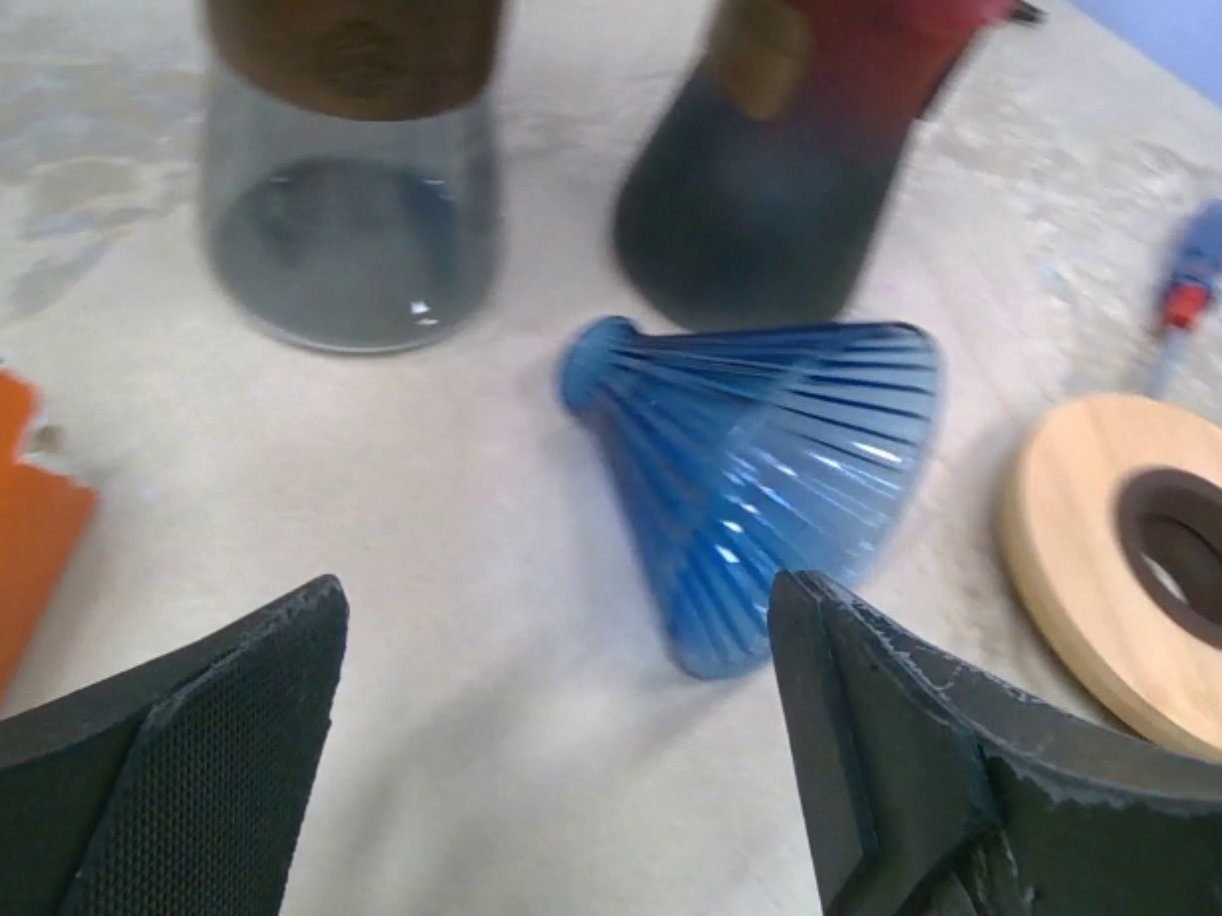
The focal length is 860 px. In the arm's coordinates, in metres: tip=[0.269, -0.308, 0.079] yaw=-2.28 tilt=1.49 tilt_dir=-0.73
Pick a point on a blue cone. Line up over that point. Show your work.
Blue cone: at (760, 428)
Where the gripper would land: (520, 715)
Offset right in the picture ≈ 0.045 m
Offset up in the picture ≈ 0.053 m
Picture right, in the arm's axes = (cos(yaw), sin(yaw)) = (cos(-2.28), sin(-2.28)) = (-0.651, -0.759)
Picture up, in the arm's axes = (-sin(yaw), cos(yaw)) = (0.759, -0.651)
Move = offset right · picture right + offset up · picture up = 0.045 · (-0.651, -0.759) + 0.053 · (0.759, -0.651) = (0.011, -0.069) m
Goal = tip + move = (0.269, -0.308) + (0.011, -0.069) = (0.280, -0.377) m
Length of the move = √(0.011² + (-0.069)²) = 0.070 m
Lined up already (within 0.02 m)? 0.070 ≥ 0.02, so no
